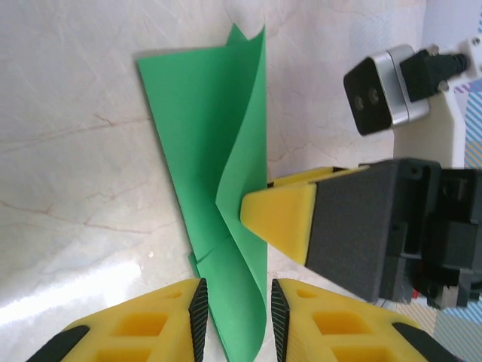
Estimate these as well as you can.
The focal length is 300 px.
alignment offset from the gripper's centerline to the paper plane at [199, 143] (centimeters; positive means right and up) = (-1.9, 2.5)
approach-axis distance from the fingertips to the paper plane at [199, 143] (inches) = 2.9
